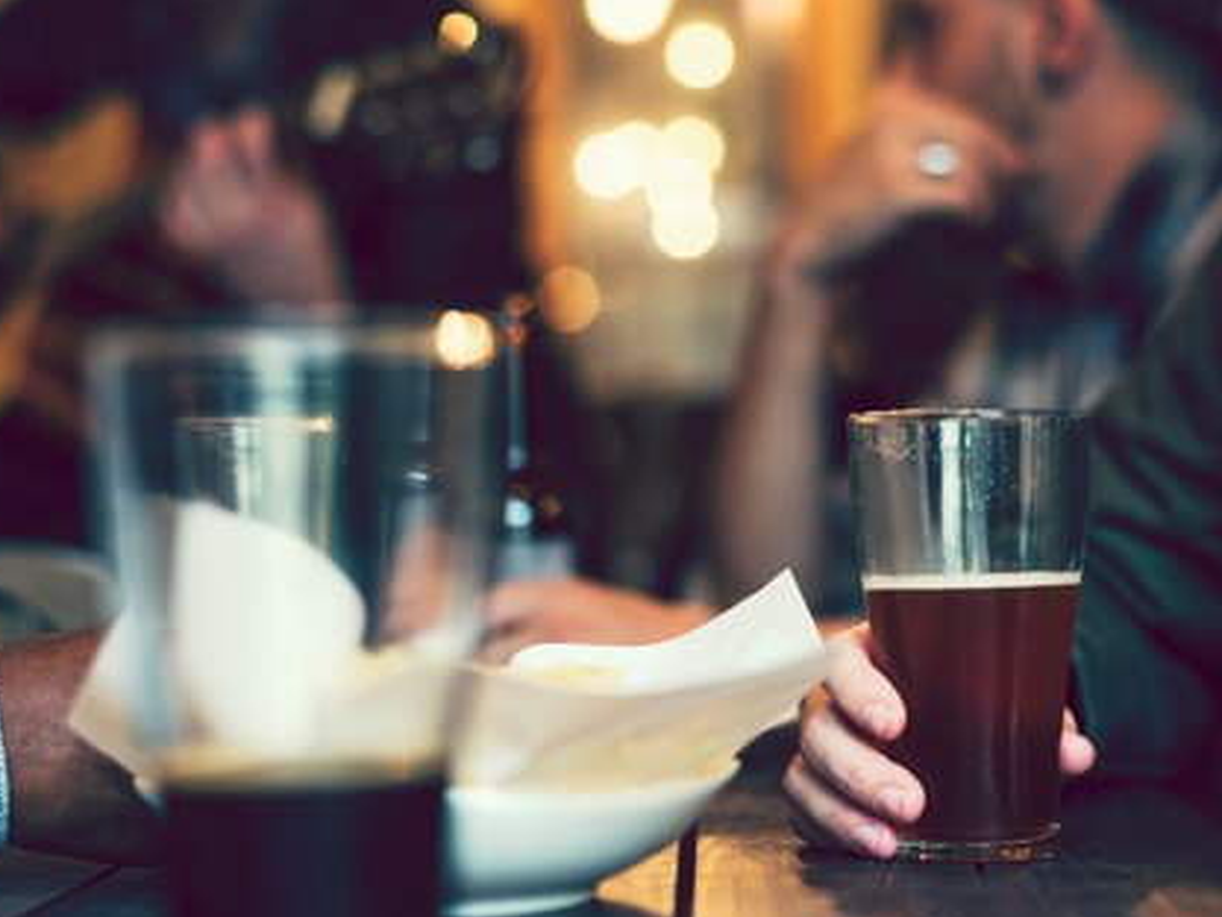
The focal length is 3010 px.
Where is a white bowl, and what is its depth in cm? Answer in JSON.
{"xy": [559, 842], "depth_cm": 83.6}
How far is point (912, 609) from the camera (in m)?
0.97
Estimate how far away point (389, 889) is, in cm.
70.6
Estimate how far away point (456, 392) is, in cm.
70.7
